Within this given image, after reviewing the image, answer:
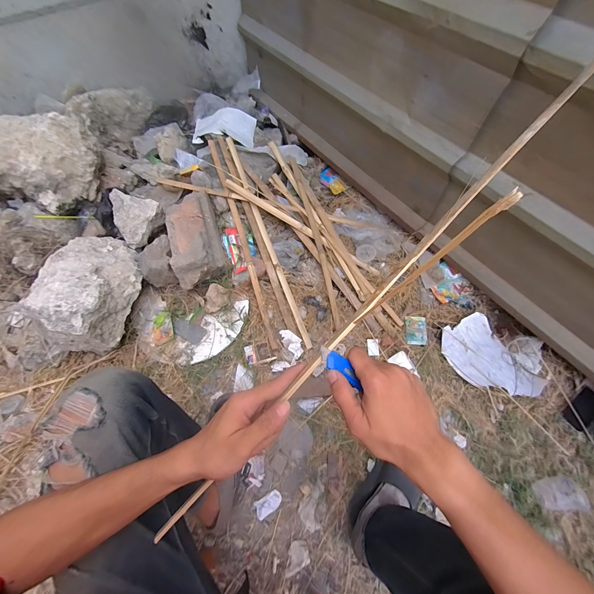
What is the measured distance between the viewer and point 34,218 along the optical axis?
87.5 cm

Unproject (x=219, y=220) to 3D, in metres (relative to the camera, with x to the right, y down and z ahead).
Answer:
(-0.292, -0.291, 1.012)

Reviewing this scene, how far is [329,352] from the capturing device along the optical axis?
1.029 feet

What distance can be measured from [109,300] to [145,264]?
0.149 m

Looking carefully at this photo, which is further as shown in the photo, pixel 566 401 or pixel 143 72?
pixel 143 72

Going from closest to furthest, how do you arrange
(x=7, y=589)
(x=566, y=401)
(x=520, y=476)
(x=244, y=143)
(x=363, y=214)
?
1. (x=7, y=589)
2. (x=520, y=476)
3. (x=566, y=401)
4. (x=363, y=214)
5. (x=244, y=143)

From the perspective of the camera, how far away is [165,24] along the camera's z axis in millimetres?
1060

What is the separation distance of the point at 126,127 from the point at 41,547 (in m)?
1.426

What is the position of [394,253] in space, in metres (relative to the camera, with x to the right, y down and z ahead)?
(0.346, -0.155, 0.952)

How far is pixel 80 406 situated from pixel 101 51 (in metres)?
1.352

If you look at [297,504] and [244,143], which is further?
[244,143]

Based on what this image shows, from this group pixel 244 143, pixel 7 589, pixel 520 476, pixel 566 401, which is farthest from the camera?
pixel 244 143

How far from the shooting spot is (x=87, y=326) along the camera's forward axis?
2.240ft

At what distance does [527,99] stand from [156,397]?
3.063ft

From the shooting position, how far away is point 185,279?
83.7 centimetres

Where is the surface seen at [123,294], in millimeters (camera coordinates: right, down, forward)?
(-508, -8, 781)

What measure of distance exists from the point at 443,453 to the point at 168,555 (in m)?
0.384

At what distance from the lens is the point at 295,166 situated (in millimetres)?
1075

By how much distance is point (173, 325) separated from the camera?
86.1 cm

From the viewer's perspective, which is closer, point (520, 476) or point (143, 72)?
point (520, 476)

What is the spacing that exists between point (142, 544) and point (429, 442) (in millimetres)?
383

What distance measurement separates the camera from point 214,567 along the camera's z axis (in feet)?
2.078

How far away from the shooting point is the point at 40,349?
77.8cm
